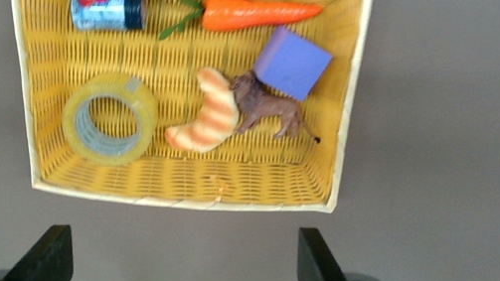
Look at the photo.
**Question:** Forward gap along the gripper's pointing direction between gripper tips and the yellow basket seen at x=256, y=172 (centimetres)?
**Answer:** 34.2 cm

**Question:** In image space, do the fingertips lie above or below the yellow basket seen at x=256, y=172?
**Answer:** below

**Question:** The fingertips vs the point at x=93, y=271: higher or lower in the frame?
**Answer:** higher

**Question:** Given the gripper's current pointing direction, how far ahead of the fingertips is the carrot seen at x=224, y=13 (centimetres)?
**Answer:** 29.3 cm

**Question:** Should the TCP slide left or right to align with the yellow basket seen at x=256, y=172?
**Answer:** right

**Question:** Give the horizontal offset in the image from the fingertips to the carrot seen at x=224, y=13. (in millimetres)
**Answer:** right: 25 mm

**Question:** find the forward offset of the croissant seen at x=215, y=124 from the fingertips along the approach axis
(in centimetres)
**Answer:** 31.9 cm

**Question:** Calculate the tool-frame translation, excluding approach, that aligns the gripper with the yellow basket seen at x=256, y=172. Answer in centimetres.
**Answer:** right: 7.1 cm, then down: 8.1 cm

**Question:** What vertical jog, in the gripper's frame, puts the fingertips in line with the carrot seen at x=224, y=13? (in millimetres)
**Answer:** up: 122 mm

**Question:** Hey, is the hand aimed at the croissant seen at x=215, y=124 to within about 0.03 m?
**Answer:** yes

